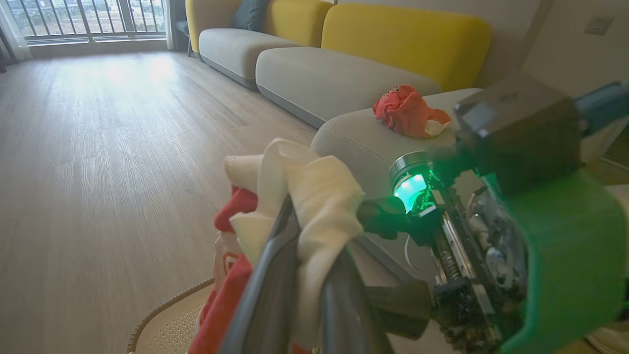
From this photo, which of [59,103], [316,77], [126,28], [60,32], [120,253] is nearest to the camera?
[120,253]

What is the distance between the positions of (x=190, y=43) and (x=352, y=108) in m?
2.50

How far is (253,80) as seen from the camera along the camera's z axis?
187.6 cm

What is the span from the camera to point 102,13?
283.3 centimetres

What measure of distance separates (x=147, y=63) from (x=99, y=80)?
0.66m

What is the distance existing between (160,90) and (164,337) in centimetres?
190.1

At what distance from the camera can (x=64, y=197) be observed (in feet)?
2.73

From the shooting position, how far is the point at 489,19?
4.718ft

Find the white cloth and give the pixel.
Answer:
(319, 196)

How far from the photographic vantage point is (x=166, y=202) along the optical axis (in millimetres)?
864

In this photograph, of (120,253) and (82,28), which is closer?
(120,253)

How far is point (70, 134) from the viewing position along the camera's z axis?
1.19 metres

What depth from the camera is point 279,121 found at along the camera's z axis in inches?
60.07

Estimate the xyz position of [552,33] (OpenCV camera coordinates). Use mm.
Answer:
(1445, -818, 1352)

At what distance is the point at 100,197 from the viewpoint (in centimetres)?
85.2

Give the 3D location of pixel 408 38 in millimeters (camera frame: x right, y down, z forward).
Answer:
(585, -797, 1445)

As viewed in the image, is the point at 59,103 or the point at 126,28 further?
the point at 126,28

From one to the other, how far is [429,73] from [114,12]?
378.7 cm
